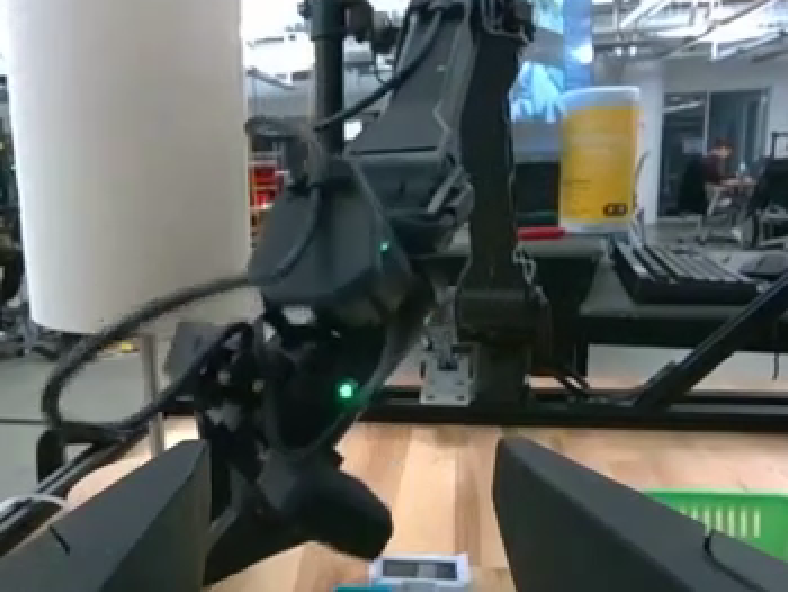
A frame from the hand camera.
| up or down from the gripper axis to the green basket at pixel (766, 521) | down |
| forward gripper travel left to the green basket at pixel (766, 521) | 0.280 m |
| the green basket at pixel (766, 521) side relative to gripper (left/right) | right |
